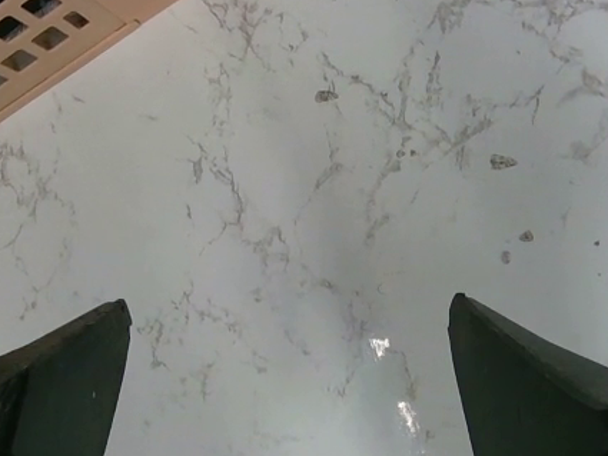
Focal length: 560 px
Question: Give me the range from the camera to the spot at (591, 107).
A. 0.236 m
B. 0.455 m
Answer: A. 0.236 m

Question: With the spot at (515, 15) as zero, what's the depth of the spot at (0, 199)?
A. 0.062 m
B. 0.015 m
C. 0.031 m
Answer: A. 0.062 m

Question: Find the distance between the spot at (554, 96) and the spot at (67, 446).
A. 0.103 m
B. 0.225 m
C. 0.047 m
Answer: B. 0.225 m

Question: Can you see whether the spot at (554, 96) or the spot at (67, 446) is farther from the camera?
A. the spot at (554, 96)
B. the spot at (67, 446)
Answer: A. the spot at (554, 96)

